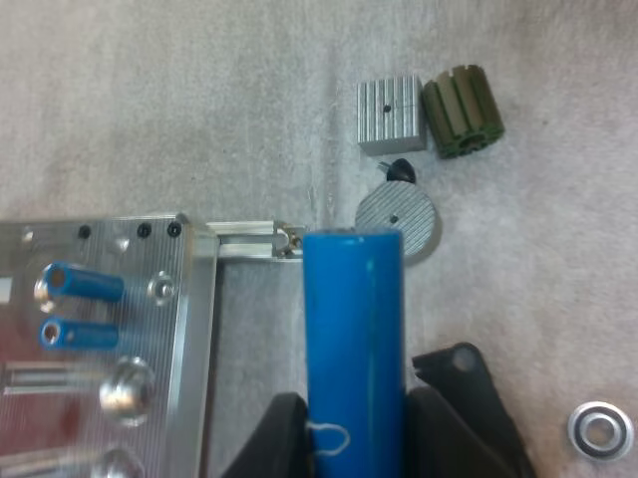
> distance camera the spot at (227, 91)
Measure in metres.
That's 0.450 metres.
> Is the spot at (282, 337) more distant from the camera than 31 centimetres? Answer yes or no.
yes
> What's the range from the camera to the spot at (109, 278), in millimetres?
Close to 373 millimetres.
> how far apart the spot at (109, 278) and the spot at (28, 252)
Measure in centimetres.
~8.1 centimetres
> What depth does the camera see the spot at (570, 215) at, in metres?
I'd estimate 0.357 metres.
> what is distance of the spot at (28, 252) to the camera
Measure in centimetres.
It's roughly 41.3 centimetres from the lens.
